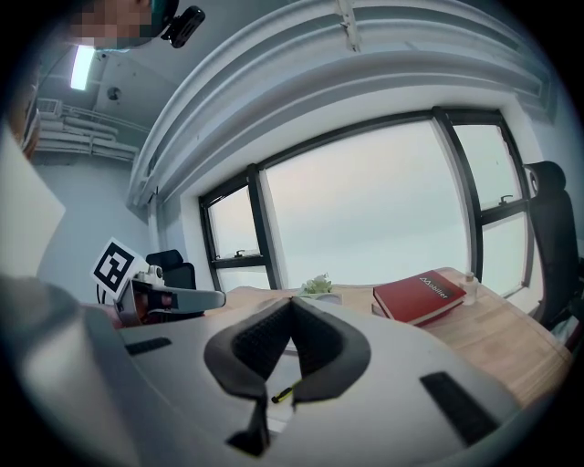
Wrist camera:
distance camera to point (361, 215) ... 91.2 cm.
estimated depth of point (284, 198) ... 114.6 cm.
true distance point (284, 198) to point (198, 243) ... 116.2 cm.
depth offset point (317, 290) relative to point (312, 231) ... -47.4 cm.
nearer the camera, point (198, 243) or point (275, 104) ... Point (275, 104).
